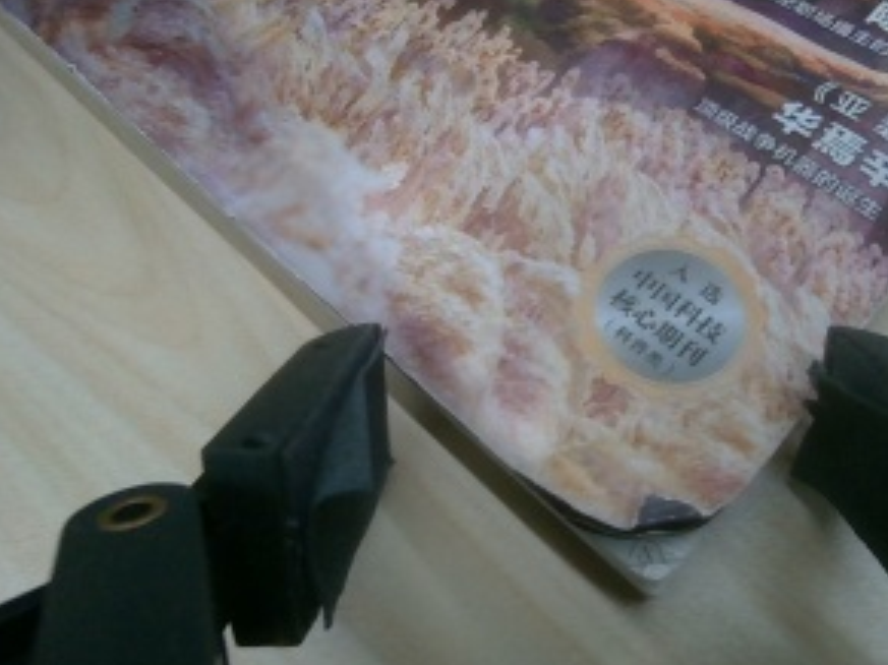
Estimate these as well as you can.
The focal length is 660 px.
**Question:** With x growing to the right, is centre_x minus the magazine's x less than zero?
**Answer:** Yes

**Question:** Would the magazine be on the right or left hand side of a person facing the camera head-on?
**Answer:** Left

